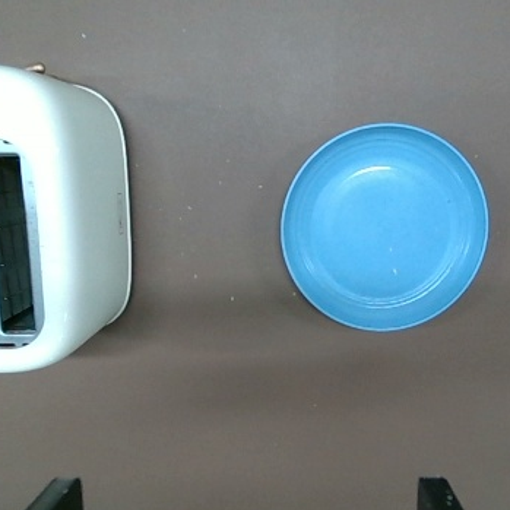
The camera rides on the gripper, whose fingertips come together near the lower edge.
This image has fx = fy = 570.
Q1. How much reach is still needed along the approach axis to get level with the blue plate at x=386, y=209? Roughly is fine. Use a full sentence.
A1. Looking down the gripper's axis, the fingertips are behind the blue plate at x=386, y=209 by 16 inches.

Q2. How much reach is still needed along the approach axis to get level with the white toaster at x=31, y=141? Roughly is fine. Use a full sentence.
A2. Looking down the gripper's axis, the fingertips are behind the white toaster at x=31, y=141 by 9 inches.

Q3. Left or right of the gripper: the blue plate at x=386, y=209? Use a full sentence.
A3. Compared with the jaws, the blue plate at x=386, y=209 is off to the right.

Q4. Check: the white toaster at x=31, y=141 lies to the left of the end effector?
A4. Yep

